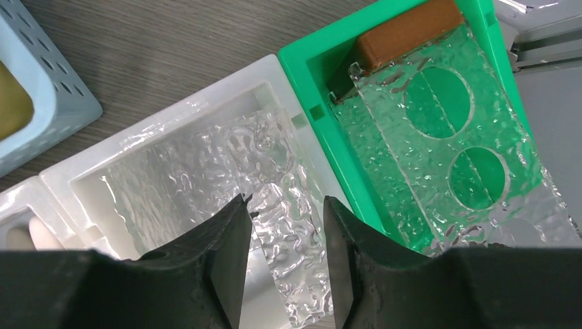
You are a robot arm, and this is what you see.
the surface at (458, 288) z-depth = 3 cm.
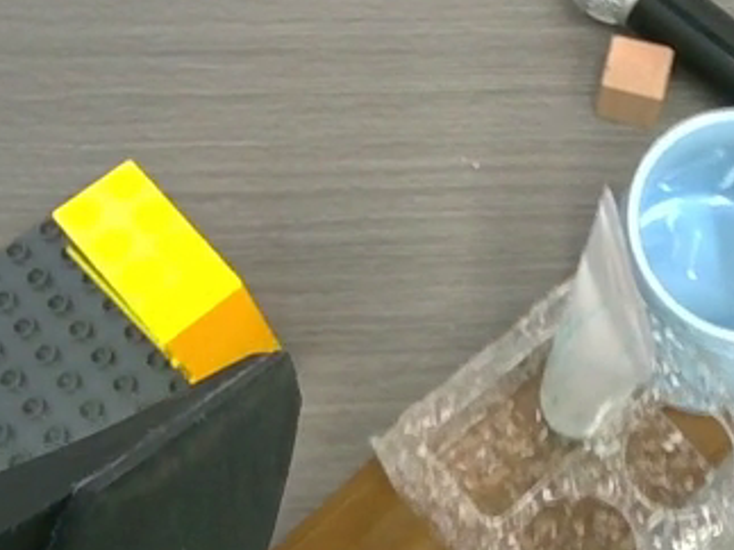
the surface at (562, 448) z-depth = 31 cm.
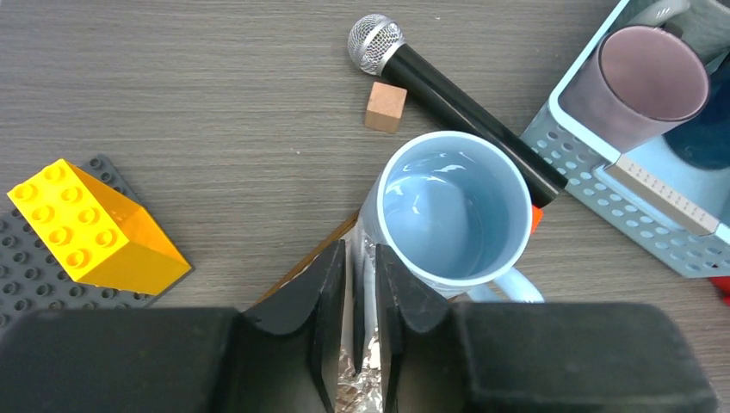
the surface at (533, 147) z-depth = 32 cm.
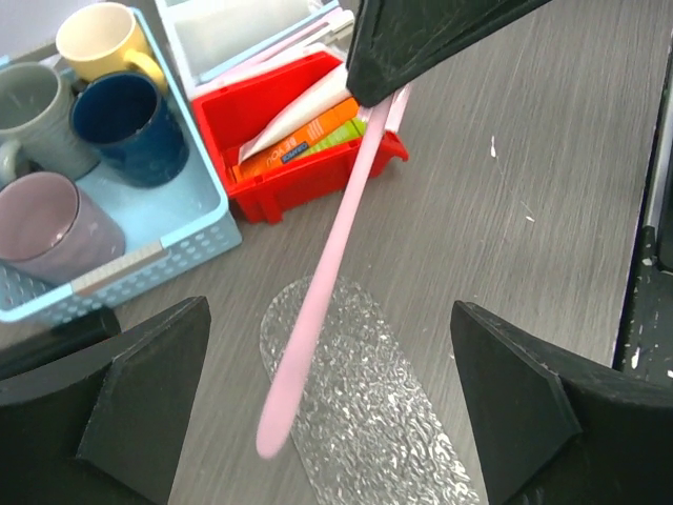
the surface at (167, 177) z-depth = 48 cm.
